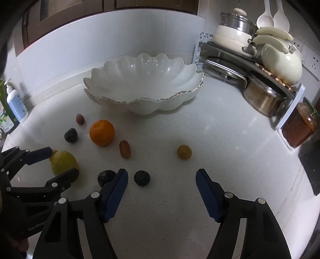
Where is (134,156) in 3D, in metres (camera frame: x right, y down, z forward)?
(-0.043, 0.031, 0.189)

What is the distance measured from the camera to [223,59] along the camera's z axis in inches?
17.36

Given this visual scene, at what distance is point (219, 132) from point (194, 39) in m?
0.436

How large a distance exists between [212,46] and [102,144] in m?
0.436

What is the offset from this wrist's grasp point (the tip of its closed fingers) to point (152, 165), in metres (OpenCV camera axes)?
(-0.014, 0.007, 0.052)

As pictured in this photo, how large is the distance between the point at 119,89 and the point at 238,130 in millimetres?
312

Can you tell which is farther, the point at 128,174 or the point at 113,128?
the point at 113,128

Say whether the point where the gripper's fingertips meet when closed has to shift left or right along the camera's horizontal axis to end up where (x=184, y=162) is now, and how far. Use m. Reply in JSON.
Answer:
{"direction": "right", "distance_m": 0.035}

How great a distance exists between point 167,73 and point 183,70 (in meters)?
0.049

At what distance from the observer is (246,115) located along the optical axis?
27.7 centimetres

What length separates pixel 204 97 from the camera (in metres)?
0.307

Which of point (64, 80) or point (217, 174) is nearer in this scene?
point (217, 174)

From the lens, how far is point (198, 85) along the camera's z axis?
22.7 centimetres

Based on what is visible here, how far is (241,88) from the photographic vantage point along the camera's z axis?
15.16 inches

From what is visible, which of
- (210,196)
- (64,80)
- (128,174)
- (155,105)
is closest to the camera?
(210,196)

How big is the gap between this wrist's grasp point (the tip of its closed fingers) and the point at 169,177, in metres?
0.048

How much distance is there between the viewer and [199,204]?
0.478 feet

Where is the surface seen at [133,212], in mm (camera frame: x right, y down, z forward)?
(-37, 99, 136)

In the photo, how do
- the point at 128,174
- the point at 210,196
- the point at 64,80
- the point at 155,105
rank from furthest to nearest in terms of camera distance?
the point at 64,80 > the point at 155,105 > the point at 128,174 > the point at 210,196

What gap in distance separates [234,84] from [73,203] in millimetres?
555

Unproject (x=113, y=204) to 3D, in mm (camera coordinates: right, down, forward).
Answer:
(-33, 48, 72)

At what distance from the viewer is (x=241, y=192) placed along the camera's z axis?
0.502 ft

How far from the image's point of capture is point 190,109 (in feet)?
0.884

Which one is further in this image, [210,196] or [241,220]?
[241,220]

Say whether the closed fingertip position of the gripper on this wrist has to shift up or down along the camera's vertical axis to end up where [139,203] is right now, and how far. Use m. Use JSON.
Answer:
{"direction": "down", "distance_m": 0.052}

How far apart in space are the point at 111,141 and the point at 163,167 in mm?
101

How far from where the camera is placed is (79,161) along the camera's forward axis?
175 millimetres
